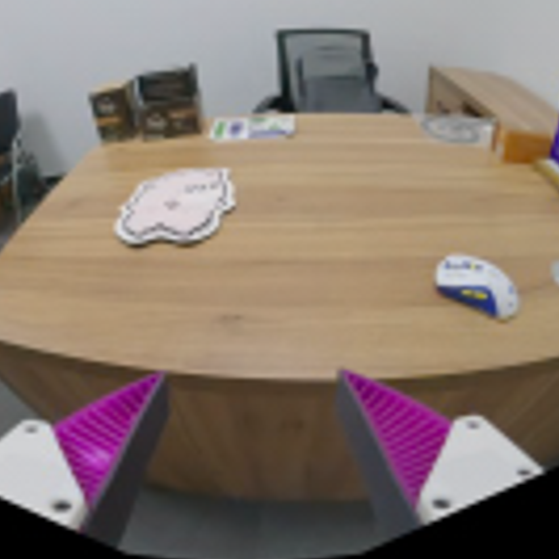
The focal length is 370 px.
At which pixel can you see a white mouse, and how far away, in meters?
(472, 283), 0.396 meters

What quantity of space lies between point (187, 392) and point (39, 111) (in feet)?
7.703

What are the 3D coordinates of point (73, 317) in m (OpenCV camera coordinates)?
(-0.261, 0.055, 0.419)

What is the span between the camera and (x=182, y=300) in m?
0.440

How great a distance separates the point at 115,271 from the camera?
1.580 feet

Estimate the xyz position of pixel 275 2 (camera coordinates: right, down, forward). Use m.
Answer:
(0.013, -1.343, 1.425)

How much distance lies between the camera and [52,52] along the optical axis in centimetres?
155.7

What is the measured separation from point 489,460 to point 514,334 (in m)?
0.365

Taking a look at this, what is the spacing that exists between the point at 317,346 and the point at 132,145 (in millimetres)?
714

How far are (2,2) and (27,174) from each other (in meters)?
1.229

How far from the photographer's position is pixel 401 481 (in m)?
0.084

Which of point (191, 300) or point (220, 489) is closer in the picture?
point (191, 300)

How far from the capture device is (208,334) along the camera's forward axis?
40.1 cm

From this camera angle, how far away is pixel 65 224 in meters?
0.573

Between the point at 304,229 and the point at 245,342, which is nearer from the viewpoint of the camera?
the point at 245,342

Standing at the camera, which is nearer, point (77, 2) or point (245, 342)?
point (245, 342)

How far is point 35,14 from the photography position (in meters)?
1.361

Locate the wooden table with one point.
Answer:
[279, 292]

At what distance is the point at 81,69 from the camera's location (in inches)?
65.16

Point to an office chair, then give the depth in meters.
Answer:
(329, 73), 1.294 meters
